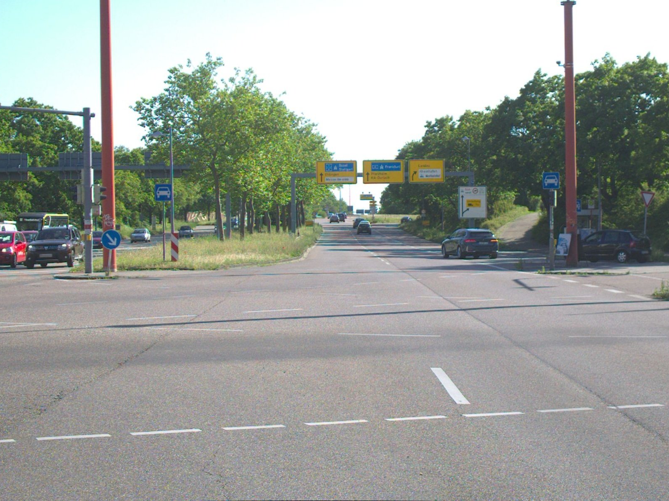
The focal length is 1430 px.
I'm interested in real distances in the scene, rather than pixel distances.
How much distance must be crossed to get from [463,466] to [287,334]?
431 inches

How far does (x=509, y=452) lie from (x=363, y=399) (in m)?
3.07

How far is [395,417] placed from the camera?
11.8 m

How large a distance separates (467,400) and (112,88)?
120ft

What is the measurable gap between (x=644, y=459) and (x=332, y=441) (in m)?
2.27

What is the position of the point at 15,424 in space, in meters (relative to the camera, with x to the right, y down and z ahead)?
(-2.54, 1.38, 11.35)

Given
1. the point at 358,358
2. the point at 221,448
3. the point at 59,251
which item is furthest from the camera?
the point at 59,251

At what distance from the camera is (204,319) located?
23.4 meters

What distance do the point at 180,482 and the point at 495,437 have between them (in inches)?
112

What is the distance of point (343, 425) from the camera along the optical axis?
11.4m

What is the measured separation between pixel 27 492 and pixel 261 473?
5.03 feet

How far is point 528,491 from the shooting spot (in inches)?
337

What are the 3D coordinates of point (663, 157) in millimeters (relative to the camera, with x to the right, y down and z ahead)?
(17237, -4864, 75309)

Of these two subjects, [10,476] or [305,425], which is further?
[305,425]

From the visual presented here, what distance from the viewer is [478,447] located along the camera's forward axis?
1026 centimetres

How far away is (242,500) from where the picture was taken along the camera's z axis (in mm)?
8222

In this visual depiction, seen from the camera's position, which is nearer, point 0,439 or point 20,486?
point 20,486

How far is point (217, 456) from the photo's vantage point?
32.4ft

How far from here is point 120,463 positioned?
9493mm

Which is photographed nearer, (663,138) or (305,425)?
(305,425)

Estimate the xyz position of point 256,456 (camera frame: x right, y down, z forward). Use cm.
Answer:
(-54, 142, 994)

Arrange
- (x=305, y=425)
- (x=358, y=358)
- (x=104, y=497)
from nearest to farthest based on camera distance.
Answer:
(x=104, y=497), (x=305, y=425), (x=358, y=358)

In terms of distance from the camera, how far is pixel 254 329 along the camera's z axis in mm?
21153
